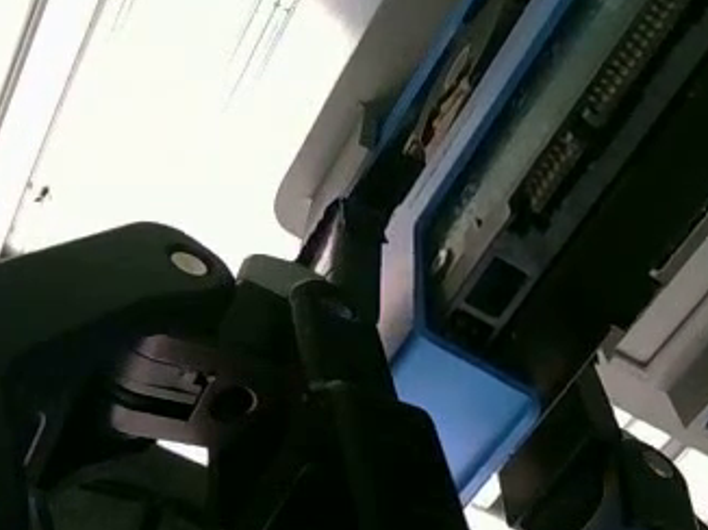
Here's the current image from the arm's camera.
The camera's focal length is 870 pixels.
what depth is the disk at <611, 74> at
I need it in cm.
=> 11.0 centimetres.
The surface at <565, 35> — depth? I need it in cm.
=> 12.7 centimetres.
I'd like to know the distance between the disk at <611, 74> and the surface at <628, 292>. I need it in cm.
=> 2.8 centimetres.
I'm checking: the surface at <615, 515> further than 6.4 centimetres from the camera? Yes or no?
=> Yes.
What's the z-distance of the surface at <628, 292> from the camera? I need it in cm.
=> 11.2 centimetres.
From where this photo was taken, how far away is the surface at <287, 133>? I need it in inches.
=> 10.7 inches.
